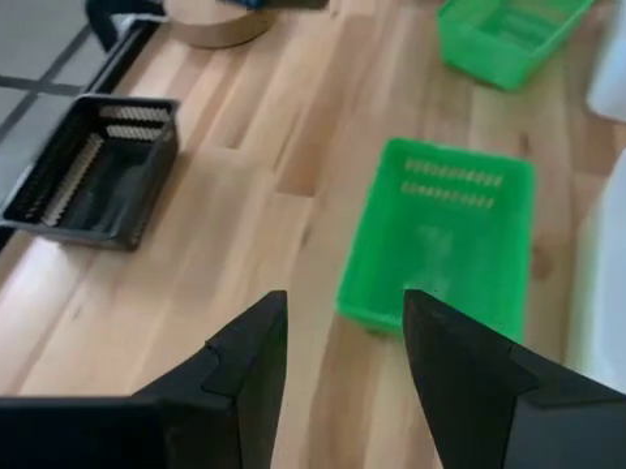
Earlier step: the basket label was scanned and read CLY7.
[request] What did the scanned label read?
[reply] The scanned label read CLY7.
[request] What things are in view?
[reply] Two green baskets, a black basket, a round wooden object, some white objects at the right edge and dark gripper fingers are in view on or over a wooden surface.
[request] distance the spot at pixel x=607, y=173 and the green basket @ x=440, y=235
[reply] approx. 0.166 metres
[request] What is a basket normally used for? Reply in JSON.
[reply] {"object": "basket", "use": "holding and organizing small items"}
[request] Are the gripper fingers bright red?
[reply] No, they're black.
